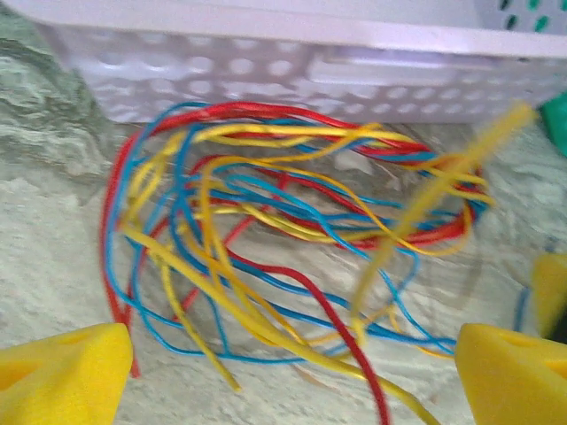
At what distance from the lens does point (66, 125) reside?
0.160 m

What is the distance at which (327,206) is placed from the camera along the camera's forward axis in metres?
0.180

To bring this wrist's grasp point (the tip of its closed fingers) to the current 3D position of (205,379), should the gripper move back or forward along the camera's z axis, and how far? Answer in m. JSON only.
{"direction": "forward", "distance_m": 0.054}

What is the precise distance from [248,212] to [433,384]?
0.124 m

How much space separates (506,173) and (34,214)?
254 mm

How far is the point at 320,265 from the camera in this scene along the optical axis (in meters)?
0.172

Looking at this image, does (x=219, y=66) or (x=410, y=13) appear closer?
(x=219, y=66)

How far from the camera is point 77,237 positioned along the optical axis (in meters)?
0.149

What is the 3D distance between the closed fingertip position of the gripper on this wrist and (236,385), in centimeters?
7.2

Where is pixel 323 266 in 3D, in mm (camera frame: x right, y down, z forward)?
(18, 26, 172)

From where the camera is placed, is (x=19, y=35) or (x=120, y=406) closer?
(x=120, y=406)

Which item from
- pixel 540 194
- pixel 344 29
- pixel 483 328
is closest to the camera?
pixel 483 328

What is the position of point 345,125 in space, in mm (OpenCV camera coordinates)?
(28, -43, 169)

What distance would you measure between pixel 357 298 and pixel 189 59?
0.126 m

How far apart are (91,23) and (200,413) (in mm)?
144

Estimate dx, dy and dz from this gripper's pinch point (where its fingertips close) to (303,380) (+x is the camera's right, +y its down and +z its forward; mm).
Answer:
(6, 41, 64)

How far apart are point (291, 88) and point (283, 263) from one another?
8.0 cm

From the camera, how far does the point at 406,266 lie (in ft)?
0.598

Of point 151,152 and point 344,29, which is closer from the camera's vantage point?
point 344,29

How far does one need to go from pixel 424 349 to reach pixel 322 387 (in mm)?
56

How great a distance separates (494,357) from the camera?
3.04 inches

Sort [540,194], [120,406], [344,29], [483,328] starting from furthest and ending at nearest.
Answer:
[540,194]
[120,406]
[344,29]
[483,328]

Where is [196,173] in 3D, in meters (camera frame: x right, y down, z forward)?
(-0.042, -0.018, 0.161)

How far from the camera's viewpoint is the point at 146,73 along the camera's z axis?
4.93 inches

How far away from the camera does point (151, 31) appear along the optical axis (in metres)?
0.092

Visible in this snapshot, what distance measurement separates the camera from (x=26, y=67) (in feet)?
0.532

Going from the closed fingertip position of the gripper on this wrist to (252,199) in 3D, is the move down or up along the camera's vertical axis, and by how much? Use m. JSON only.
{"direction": "up", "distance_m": 0.041}
